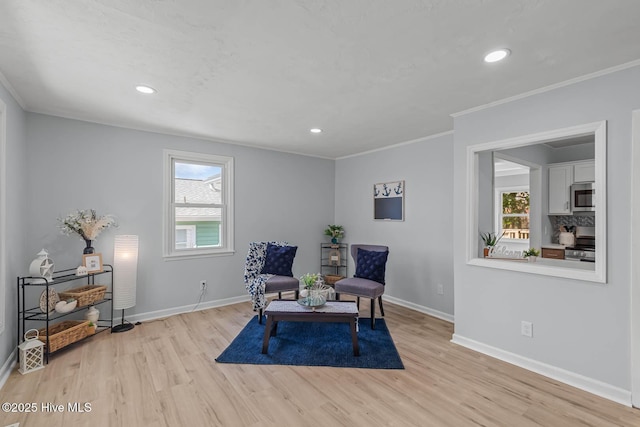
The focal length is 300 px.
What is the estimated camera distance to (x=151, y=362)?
2.81 metres

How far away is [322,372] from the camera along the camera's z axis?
2664 millimetres

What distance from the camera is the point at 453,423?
200 centimetres

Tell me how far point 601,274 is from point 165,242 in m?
4.63

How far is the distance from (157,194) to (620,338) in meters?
4.93

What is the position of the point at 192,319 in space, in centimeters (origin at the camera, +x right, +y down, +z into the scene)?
(-169, 140, 395)

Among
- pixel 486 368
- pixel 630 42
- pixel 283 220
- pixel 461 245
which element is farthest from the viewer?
pixel 283 220

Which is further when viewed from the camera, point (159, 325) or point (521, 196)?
point (521, 196)

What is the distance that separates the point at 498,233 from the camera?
21.9 feet

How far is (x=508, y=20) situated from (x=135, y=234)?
4.29m

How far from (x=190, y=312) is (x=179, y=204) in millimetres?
1538

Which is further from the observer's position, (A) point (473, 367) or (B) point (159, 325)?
(B) point (159, 325)

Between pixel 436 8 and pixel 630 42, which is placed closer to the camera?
pixel 436 8

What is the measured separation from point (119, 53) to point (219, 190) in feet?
8.81

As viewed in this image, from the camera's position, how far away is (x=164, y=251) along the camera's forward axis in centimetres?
406

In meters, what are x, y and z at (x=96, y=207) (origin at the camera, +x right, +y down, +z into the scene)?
(-2.70, -0.07, 3.60)

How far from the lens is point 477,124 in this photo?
309 cm

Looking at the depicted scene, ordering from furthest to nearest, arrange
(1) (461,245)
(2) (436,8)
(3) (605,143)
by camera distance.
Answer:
(1) (461,245)
(3) (605,143)
(2) (436,8)

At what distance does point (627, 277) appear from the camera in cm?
219

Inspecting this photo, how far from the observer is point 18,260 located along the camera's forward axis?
9.47ft

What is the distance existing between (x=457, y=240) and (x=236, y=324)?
2.84 meters

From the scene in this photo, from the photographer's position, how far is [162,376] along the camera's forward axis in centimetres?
257

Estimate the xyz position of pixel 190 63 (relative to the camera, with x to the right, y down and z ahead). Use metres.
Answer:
(-0.96, -1.11, 2.20)
